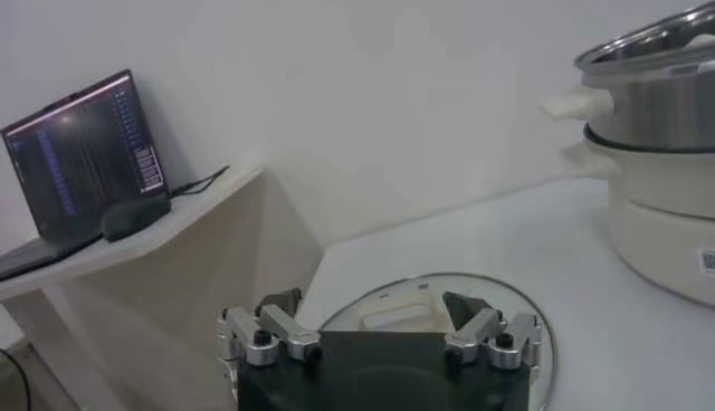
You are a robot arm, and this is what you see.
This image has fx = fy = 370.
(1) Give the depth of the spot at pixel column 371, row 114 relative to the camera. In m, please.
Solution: 0.644
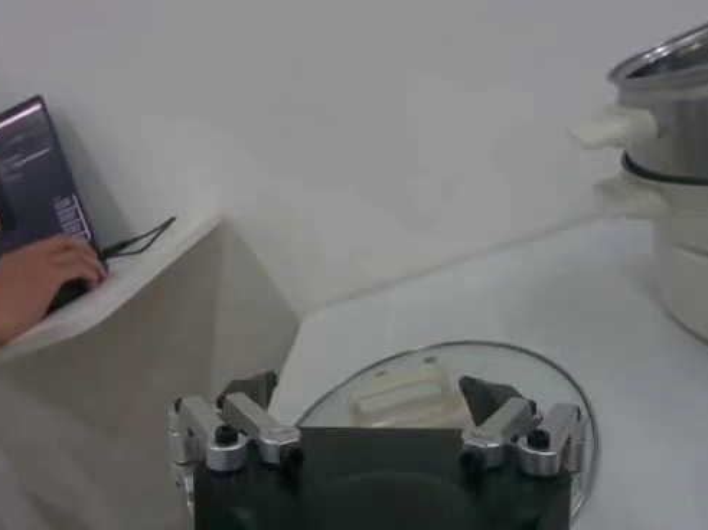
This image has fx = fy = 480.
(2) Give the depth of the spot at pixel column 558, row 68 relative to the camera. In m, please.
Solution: 0.596
